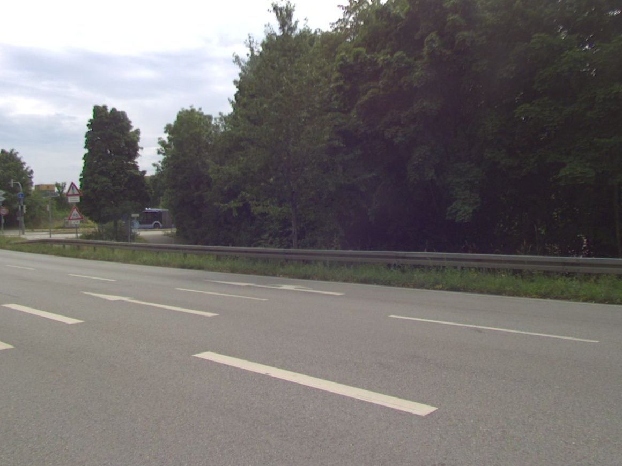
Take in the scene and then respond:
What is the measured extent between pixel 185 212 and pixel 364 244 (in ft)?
68.6

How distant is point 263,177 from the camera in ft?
62.6

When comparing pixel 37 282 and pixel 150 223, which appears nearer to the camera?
pixel 37 282

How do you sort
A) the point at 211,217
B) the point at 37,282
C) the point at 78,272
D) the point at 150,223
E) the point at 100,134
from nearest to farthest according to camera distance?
the point at 37,282 → the point at 78,272 → the point at 211,217 → the point at 100,134 → the point at 150,223

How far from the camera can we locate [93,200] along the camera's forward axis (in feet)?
137

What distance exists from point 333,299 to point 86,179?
36880mm

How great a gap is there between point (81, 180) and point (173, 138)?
8.73 m

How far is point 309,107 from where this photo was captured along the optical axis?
17263mm

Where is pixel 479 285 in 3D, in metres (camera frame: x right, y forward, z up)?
(3.68, 11.99, -1.12)

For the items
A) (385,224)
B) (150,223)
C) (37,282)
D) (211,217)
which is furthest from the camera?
(150,223)

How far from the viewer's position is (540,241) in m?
20.1

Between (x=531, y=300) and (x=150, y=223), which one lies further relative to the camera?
(x=150, y=223)

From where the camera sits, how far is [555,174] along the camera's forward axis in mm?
19577

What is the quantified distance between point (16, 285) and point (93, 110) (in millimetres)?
32456

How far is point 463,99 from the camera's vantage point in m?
19.4

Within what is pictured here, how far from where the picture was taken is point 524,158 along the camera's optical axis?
58.0 ft

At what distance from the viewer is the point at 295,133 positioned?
18375mm

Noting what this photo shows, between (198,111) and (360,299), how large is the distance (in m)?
38.3

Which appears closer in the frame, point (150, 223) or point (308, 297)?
point (308, 297)

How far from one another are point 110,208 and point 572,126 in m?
34.6

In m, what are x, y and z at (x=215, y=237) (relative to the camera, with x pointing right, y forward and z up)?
(-6.73, 37.09, -0.31)

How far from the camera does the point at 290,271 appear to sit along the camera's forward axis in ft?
52.3

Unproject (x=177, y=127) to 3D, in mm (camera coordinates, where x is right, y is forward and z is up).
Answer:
(-9906, 38734, 7576)
